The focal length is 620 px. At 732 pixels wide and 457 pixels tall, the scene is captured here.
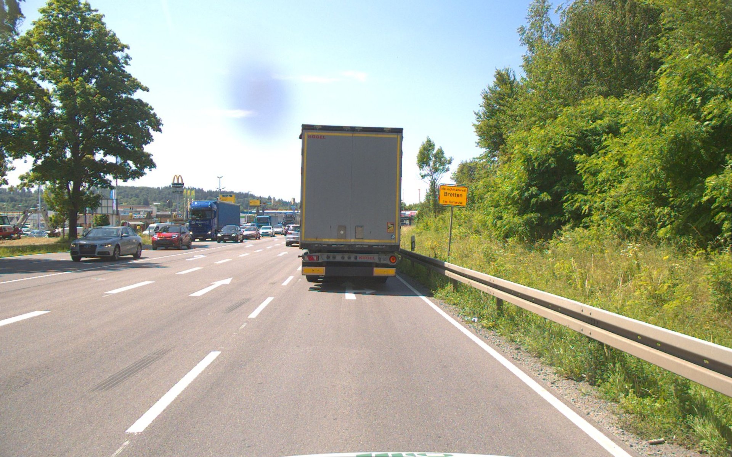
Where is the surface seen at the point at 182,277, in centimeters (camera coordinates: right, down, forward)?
(-570, 151, 1848)

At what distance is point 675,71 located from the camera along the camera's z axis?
42.8 feet

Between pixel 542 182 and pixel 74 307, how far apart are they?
14779 millimetres

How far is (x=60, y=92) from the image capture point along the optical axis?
41.4 m

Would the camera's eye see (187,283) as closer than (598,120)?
Yes

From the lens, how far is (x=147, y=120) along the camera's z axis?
4605 cm

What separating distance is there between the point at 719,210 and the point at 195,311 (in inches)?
405

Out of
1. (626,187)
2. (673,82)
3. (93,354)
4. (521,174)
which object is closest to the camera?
(93,354)

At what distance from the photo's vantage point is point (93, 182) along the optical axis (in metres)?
49.4

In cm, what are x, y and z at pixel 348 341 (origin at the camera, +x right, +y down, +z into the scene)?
(-32, 154, 848)

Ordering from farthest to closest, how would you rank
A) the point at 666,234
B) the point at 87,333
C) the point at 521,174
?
1. the point at 521,174
2. the point at 666,234
3. the point at 87,333

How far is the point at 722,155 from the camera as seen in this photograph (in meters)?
12.6

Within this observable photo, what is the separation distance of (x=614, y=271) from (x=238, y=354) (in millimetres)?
7846

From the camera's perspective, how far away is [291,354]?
24.9 ft

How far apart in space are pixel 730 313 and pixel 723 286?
0.41 metres

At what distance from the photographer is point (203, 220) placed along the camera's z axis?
204 feet

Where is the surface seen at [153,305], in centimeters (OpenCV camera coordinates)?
(-424, 150, 1193)

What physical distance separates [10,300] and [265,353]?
24.1ft

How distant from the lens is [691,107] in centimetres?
1289

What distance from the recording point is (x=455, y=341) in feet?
28.4

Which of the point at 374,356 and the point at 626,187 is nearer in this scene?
the point at 374,356

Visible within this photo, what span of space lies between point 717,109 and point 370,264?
8463mm

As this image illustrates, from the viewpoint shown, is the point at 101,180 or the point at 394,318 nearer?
the point at 394,318
